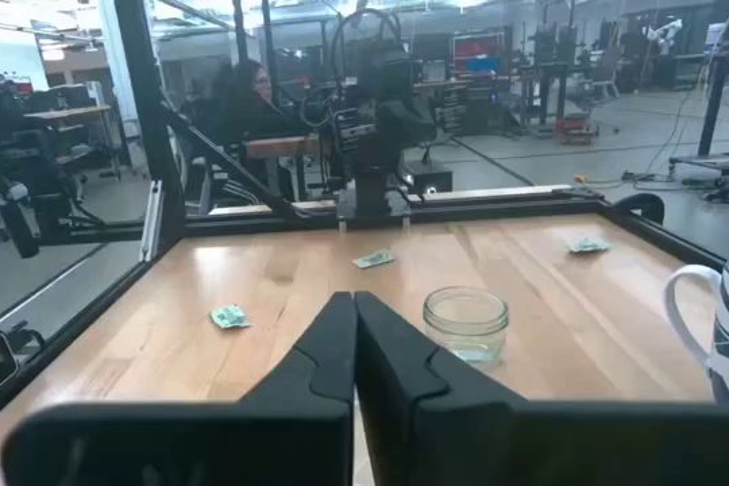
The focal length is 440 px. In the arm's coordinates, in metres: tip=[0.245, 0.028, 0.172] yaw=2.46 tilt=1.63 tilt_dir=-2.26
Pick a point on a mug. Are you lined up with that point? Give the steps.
Mug: at (724, 363)
Where the gripper would land if it went straight down: below the picture
Offset right in the picture ~ 0.249 m
Offset up in the picture ~ 0.154 m
Picture right, in the arm's axes = (cos(yaw), sin(yaw)) = (cos(2.46), sin(2.46)) = (-0.777, 0.630)
Picture up, in the arm's axes = (-sin(yaw), cos(yaw)) = (-0.630, -0.777)
Move = offset right * picture right + offset up * picture up = 0.249 * (-0.777, 0.630) + 0.154 * (-0.630, -0.777) = (-0.290, 0.037) m
Target = tip + move = (0.245, 0.028) + (-0.290, 0.037) = (-0.045, 0.065) m
Length of the move = sqrt((-0.290)**2 + 0.037**2) = 0.292 m
Lined up (within 0.02 m)? 0.292 >= 0.02, so no
